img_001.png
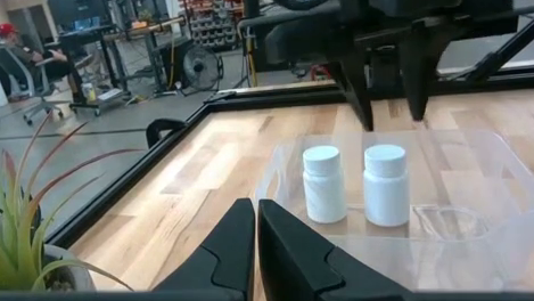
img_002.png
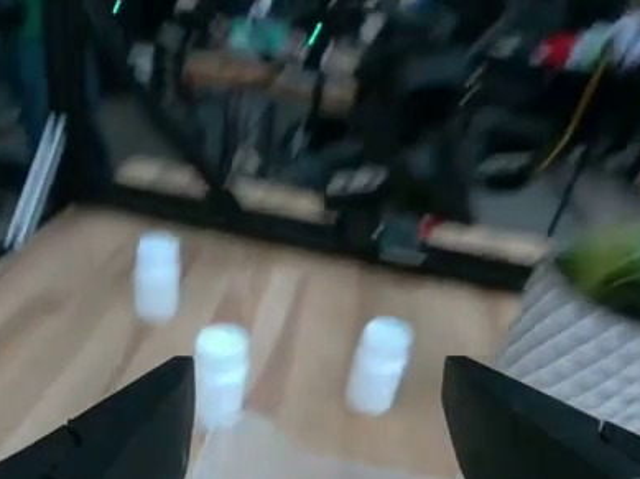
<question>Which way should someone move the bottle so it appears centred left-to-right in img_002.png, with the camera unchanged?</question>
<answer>Right</answer>
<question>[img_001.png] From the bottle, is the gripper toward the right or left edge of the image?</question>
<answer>Left</answer>
